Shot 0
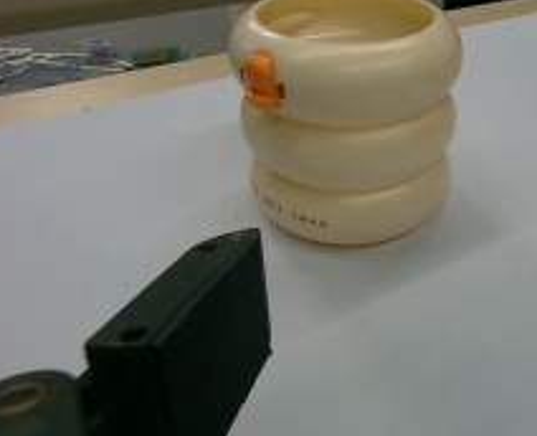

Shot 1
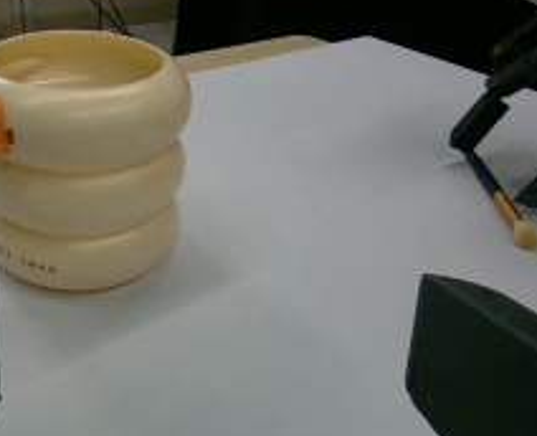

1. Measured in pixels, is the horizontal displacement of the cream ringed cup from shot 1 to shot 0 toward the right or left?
Right
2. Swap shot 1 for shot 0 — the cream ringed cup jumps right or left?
Right
